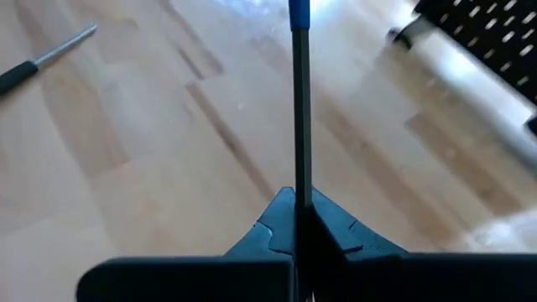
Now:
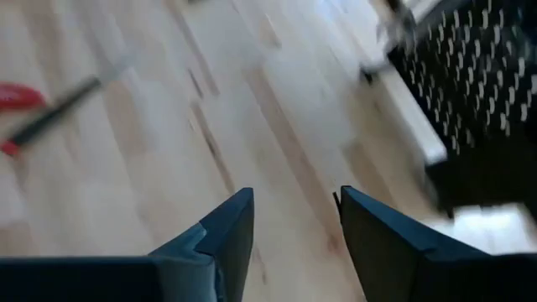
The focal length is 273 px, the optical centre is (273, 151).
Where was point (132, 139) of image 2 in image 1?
[96, 145]
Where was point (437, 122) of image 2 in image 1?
[509, 74]
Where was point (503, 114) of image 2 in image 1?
out of view
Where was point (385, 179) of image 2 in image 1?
[475, 156]
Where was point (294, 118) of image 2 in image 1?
[333, 92]
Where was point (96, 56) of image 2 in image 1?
[28, 35]
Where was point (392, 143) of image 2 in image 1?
[461, 110]
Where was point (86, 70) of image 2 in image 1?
[12, 53]
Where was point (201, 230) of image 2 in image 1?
on the gripper
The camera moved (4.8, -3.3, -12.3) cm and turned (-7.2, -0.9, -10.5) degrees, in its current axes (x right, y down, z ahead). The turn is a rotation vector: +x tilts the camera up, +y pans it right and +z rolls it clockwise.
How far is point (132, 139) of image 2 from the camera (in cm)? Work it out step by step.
Same point in image 1: (96, 145)
Lens distortion: small
With the camera's turn undone = (96, 145) rotated by (7.2, 0.9, 10.5) degrees = (106, 79)
Shift in y = 79 - 139 = -60 px
Pixels from centre = 79 - 151 = -72 px
Depth = (focal length * move down - pixels from centre * move ahead) / shift = (273 * (-3.3) - (-72) * (-12.3)) / (-60) = (-900.9 - 885.6) / (-60) = -1786.5 / (-60) = 29.8 cm
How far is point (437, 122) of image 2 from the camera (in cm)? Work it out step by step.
Same point in image 1: (509, 74)
Lens distortion: small
With the camera's turn undone = (509, 74) rotated by (7.2, 0.9, 10.5) degrees = (539, 82)
Shift in x = 539 - 437 = 102 px
Pixels from centre = 539 - 273 = 266 px
Depth = (focal length * move right - pixels from centre * move ahead) / shift = (273 * 4.8 - 266 * (-12.3)) / 102 = (1310.4 - (-3271.8)) / 102 = 4582.2 / 102 = 44.9 cm
